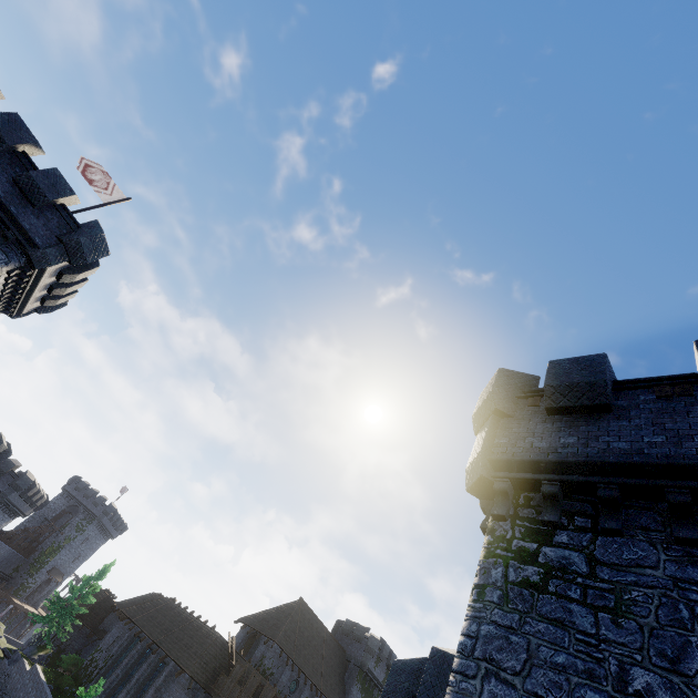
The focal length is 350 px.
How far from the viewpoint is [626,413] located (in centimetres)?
785

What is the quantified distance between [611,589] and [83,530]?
8489cm

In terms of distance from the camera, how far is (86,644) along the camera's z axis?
40866 millimetres

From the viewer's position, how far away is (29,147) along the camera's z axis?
16.4 m

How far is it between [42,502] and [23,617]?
29.3 metres

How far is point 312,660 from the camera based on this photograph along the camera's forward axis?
131ft

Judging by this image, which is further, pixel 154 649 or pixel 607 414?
pixel 154 649

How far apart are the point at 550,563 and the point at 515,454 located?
2.39 meters

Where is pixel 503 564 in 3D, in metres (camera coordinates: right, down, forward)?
(3.00, 4.19, 6.83)

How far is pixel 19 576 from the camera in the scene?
193 feet

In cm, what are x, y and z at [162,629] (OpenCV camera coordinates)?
(-1751, 2645, 3326)

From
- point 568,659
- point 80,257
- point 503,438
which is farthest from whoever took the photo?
point 80,257

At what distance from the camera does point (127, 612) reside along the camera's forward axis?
3715 centimetres

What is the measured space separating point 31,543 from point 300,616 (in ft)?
169

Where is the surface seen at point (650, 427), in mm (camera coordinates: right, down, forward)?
(6241, 1626, 7287)

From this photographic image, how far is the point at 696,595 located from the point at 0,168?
2559 cm

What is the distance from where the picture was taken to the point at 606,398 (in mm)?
8079

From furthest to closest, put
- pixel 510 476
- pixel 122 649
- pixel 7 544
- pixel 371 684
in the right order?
pixel 7 544 → pixel 371 684 → pixel 122 649 → pixel 510 476

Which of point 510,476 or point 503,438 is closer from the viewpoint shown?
point 510,476

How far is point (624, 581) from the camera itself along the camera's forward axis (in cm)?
571

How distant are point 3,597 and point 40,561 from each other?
581cm

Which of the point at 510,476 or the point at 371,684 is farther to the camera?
the point at 371,684

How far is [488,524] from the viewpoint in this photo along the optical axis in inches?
311
